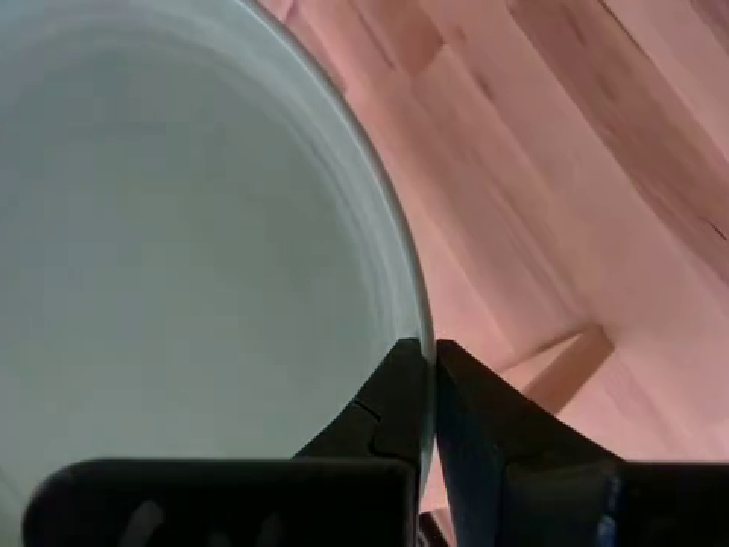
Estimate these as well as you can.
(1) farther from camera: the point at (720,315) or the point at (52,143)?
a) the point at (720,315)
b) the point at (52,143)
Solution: a
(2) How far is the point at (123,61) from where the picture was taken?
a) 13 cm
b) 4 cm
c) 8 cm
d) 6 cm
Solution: a
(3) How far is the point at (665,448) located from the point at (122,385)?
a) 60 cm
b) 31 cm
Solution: b
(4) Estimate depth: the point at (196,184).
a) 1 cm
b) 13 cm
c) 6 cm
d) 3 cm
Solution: b
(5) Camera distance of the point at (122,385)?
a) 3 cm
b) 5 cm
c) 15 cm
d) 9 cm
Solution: c
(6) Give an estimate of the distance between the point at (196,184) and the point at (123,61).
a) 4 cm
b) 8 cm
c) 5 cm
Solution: a
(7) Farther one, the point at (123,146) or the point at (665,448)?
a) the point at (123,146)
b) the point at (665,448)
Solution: b
